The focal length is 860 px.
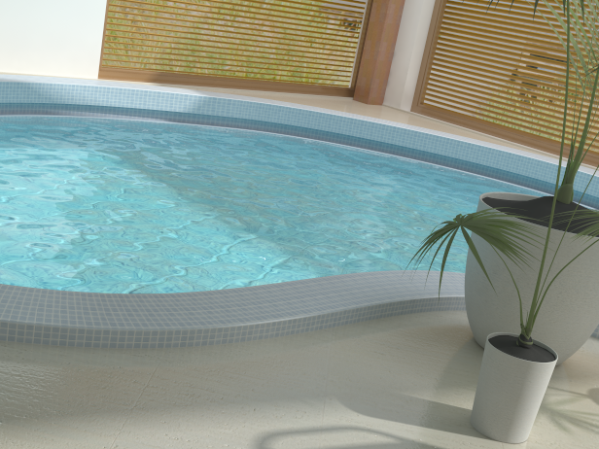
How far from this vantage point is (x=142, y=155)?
7595 mm

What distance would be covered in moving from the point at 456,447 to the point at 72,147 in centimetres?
529

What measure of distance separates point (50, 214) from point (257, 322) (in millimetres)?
2480

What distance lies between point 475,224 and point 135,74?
25.5 ft

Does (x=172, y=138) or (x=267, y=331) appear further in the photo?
(x=172, y=138)

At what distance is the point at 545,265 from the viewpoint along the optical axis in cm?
354

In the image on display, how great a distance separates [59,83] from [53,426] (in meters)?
6.44

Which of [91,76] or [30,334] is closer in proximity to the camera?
[30,334]

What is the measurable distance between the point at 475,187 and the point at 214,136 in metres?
2.76

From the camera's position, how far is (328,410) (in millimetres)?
3028

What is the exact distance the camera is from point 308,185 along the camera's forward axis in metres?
7.65

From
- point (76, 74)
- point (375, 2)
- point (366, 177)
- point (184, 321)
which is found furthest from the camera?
point (375, 2)

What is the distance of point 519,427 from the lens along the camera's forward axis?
9.97ft

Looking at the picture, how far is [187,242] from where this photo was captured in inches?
213

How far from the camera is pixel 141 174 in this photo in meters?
6.91

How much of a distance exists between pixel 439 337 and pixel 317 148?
5764mm

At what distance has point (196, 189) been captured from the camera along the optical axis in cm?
678

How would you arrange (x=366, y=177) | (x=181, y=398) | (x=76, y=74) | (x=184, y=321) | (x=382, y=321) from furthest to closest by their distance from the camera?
1. (x=76, y=74)
2. (x=366, y=177)
3. (x=382, y=321)
4. (x=184, y=321)
5. (x=181, y=398)

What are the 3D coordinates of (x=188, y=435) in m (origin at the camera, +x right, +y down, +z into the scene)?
(-0.35, 0.66, 2.68)

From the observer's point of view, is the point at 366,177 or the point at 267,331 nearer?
the point at 267,331

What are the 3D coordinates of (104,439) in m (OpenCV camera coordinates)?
(-0.59, 0.65, 2.56)

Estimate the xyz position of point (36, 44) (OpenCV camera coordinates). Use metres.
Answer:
(-2.77, -1.90, 9.00)

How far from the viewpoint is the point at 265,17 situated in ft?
55.2
